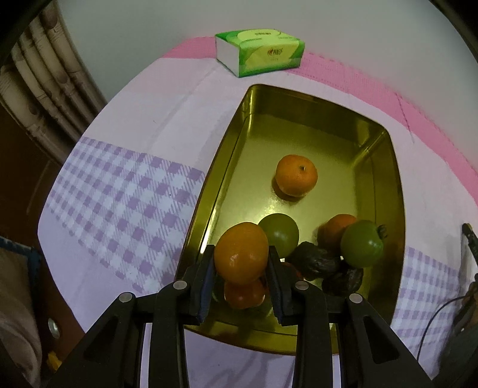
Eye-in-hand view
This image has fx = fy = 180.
Which one is less deep in the scene, the orange fruit @ column 241, row 251 or the gold tin tray? The orange fruit.
Give me the width of the orange fruit @ column 241, row 251, please. Answer in mm. Approximately 31 mm.
Depth estimate for the green tissue box, please. Answer in mm. Approximately 204 mm.
